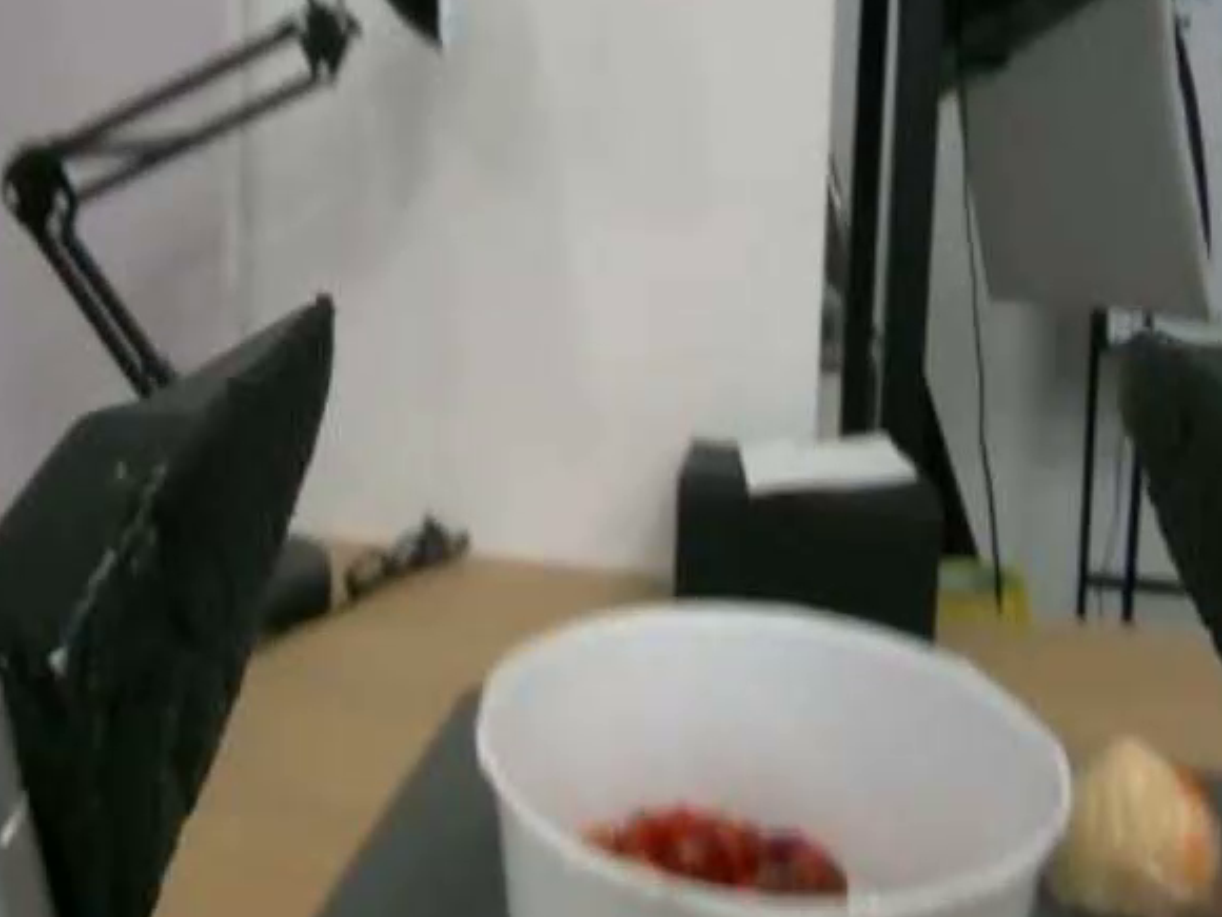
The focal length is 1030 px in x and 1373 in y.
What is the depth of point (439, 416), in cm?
93.8
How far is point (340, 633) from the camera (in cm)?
74.6
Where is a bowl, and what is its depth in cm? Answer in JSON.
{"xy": [810, 722], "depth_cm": 49.8}
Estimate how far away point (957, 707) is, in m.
0.452
